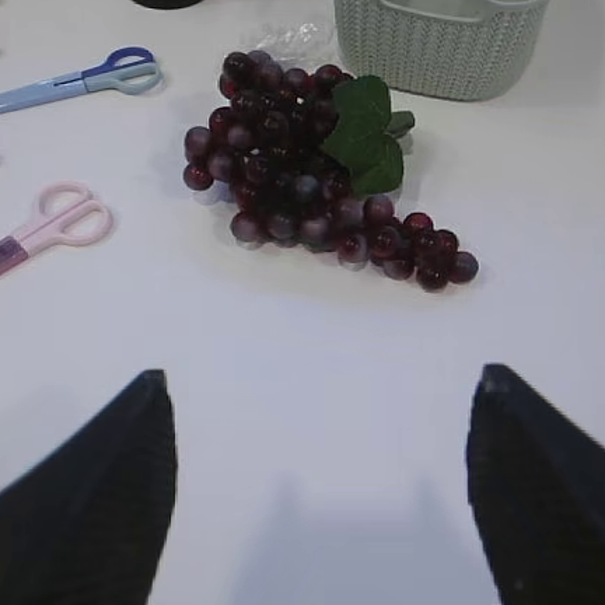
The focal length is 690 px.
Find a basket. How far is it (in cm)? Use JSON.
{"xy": [402, 30], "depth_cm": 46.5}
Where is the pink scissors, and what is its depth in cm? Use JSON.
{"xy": [45, 233], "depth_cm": 41.2}
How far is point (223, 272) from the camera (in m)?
0.41
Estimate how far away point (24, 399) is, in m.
0.35
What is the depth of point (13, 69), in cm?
51.1
